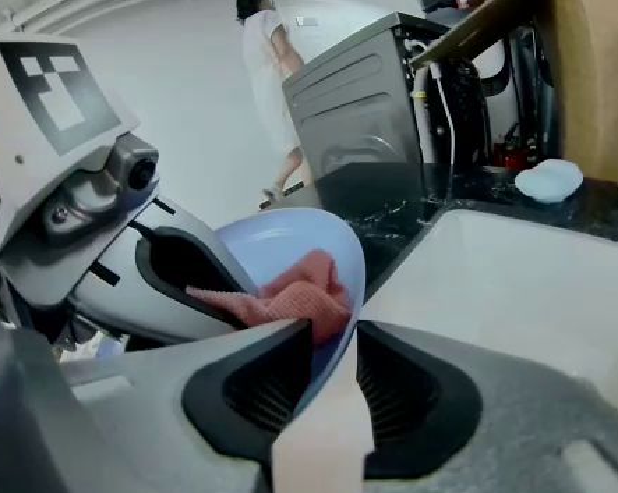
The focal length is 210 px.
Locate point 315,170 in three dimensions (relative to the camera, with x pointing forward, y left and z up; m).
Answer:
(0.821, -0.025, 0.307)

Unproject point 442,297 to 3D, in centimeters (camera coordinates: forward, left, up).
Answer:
(14.1, -9.9, -4.1)

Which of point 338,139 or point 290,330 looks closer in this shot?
point 290,330

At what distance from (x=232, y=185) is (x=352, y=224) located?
6.158 feet

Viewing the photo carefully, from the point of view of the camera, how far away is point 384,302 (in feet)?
0.51

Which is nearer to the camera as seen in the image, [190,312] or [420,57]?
[190,312]

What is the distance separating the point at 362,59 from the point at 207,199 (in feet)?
5.73

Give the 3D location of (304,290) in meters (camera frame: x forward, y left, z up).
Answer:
(0.120, 0.003, -0.025)

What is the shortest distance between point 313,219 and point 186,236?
12.3cm

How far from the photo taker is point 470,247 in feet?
0.53

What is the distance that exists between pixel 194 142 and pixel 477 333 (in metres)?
2.04

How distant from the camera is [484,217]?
0.596 ft

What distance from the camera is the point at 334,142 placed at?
2.100 ft

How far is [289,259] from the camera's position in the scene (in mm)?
227

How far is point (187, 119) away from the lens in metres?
1.47

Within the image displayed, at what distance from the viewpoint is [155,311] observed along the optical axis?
0.08 meters

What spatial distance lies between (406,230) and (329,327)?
0.434 feet

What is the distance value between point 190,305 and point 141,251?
3.7 centimetres

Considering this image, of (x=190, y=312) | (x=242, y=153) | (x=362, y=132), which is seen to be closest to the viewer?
(x=190, y=312)

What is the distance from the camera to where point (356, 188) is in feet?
1.06

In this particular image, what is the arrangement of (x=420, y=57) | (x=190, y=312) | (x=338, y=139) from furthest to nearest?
(x=338, y=139)
(x=420, y=57)
(x=190, y=312)

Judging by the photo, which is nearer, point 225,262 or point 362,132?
point 225,262

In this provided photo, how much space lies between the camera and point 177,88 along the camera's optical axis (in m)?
1.34
